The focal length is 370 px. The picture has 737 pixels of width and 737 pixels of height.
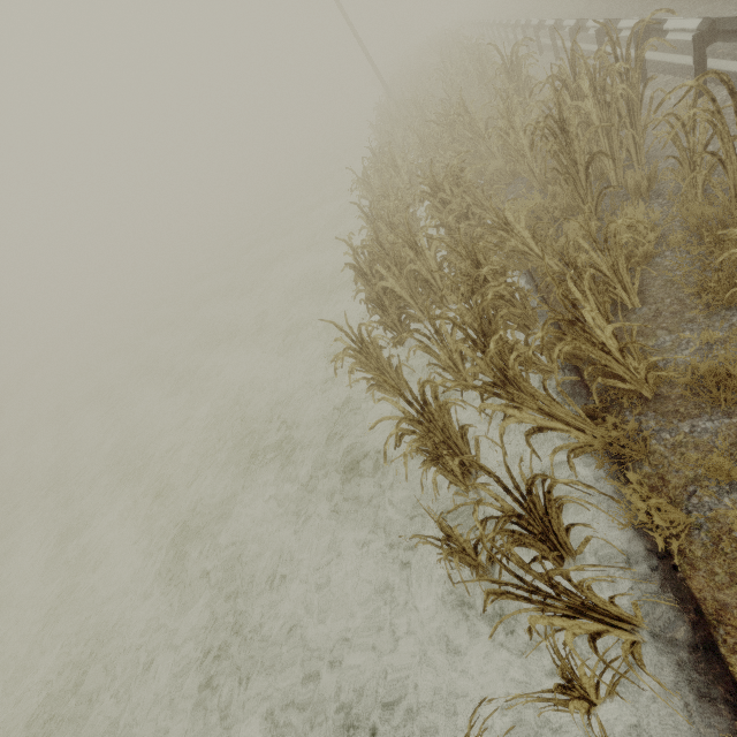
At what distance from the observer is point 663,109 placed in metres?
6.12

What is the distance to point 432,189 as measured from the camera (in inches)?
247

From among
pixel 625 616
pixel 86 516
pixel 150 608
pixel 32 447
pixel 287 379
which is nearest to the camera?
pixel 625 616

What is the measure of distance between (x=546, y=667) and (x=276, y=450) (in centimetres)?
523

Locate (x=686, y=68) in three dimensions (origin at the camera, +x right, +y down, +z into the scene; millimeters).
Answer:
(5664, -5336, 6555)

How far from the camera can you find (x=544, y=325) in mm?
2703

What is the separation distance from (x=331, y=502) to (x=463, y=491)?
2.14 meters

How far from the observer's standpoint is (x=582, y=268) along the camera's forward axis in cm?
372

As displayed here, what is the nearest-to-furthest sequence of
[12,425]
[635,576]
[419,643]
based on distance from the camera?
[635,576], [419,643], [12,425]

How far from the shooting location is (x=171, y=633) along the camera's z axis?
5.42 meters

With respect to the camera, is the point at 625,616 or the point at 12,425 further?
the point at 12,425

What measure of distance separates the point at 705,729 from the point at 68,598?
1039 centimetres

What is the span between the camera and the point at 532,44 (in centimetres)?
1477

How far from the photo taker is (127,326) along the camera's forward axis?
32.2 metres

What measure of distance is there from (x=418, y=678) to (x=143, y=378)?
1771 centimetres

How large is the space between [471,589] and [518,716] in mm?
920

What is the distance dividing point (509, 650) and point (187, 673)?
167 inches

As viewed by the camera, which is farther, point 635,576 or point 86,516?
point 86,516

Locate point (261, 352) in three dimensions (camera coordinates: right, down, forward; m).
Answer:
(-3.11, -0.45, 10.77)

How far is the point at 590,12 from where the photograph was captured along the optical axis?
12.6 m

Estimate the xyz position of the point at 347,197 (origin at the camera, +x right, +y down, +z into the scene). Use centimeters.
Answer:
(-103, -825, 1778)

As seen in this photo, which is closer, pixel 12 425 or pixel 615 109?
pixel 615 109

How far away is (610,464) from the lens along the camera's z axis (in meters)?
3.33
